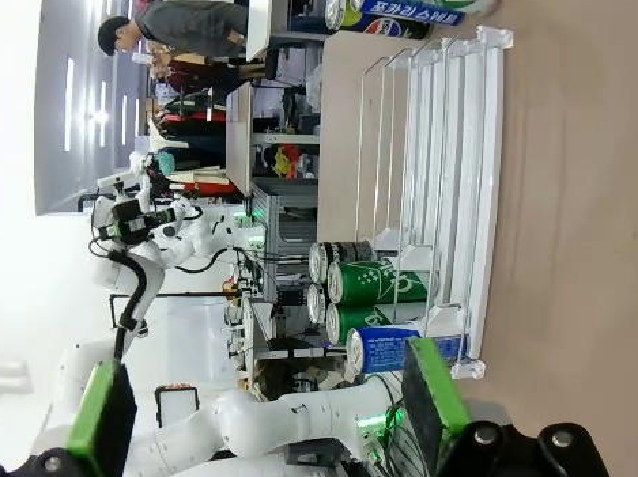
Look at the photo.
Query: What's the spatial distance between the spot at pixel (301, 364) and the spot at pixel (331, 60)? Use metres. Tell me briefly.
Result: Straight-line distance, the spot at pixel (301, 364) to the spot at pixel (331, 60): 2.506 metres.
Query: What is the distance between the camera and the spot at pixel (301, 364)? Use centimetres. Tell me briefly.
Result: In camera coordinates, the spot at pixel (301, 364) has a depth of 322.7 centimetres.
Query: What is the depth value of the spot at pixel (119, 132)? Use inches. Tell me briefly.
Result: From the viewpoint of this photo, the spot at pixel (119, 132) is 245.8 inches away.
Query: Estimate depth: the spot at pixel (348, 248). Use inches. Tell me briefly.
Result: The depth of the spot at pixel (348, 248) is 25.7 inches.
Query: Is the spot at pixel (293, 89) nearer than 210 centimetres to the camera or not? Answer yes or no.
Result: No.
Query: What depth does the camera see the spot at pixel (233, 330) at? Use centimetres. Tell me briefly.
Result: Relative to the camera, the spot at pixel (233, 330) sits at a depth of 301.0 centimetres.
